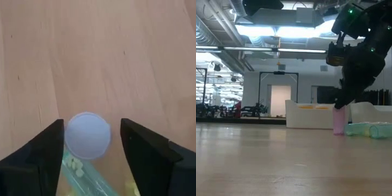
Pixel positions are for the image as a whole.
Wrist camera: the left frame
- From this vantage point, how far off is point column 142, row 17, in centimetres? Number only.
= 17.8
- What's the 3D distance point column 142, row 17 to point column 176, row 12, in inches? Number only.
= 1.3
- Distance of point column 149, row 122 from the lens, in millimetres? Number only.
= 155
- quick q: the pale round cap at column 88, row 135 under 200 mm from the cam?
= yes
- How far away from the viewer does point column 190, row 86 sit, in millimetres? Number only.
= 163
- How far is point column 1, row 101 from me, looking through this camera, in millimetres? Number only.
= 156
